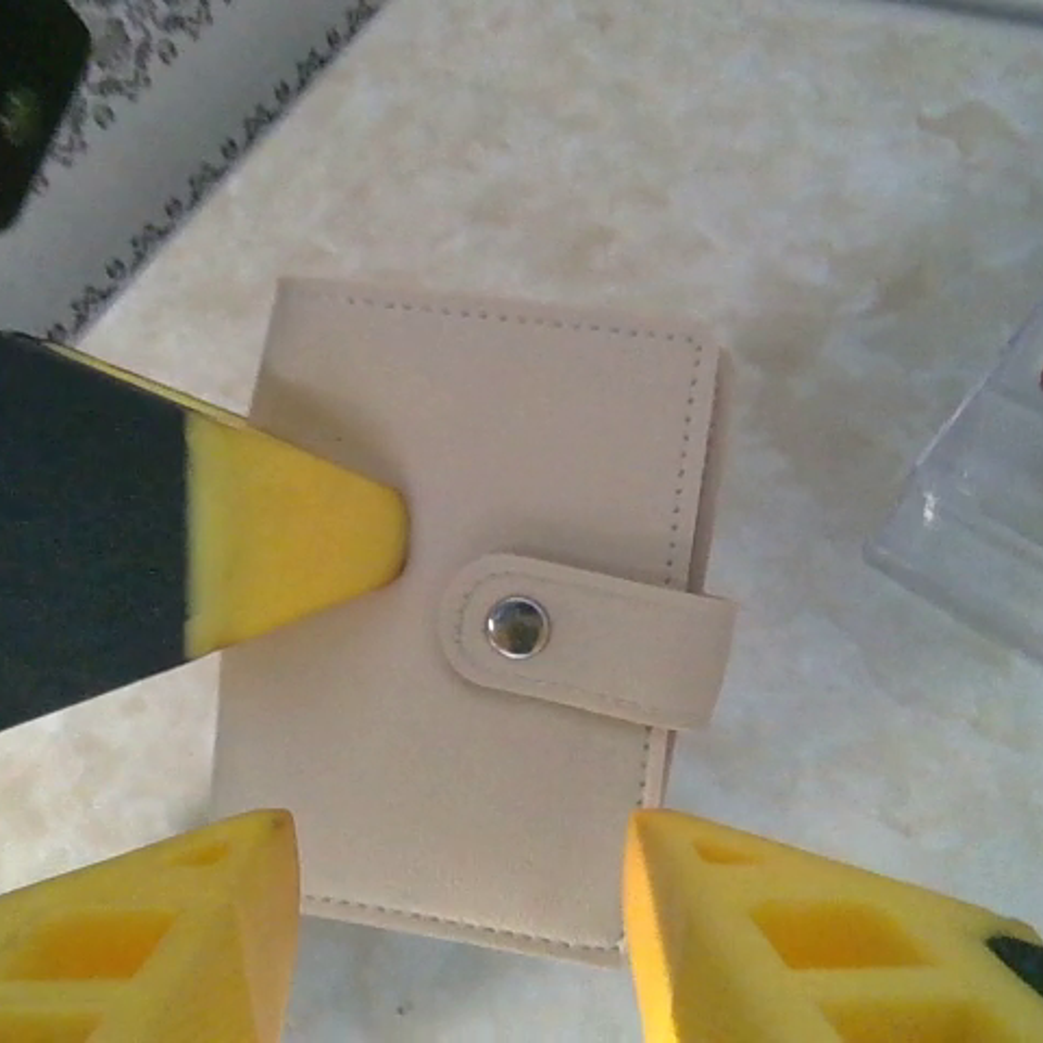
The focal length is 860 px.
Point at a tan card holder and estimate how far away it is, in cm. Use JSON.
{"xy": [476, 718], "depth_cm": 13.9}
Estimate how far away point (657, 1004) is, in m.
0.081
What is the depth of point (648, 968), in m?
0.084
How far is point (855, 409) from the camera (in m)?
0.350
